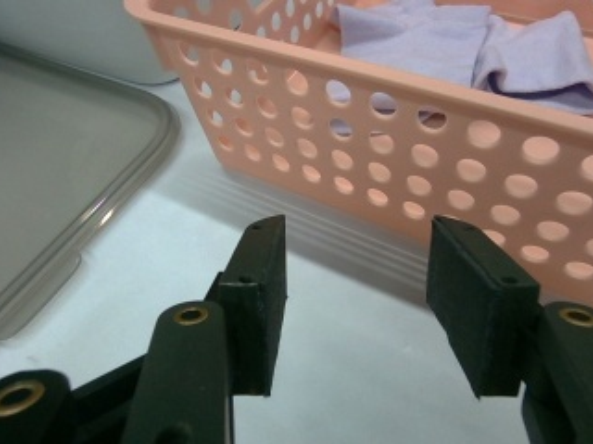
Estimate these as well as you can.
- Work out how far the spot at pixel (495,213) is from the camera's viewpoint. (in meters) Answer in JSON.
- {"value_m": 0.130}
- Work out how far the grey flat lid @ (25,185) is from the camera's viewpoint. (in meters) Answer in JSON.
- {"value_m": 0.214}
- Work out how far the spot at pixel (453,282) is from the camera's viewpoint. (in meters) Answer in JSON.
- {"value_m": 0.083}
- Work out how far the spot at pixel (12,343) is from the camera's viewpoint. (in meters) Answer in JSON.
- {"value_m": 0.165}
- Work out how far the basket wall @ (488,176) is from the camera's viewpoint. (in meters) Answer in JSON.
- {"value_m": 0.119}
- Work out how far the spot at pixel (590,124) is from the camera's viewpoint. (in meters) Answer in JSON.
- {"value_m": 0.089}
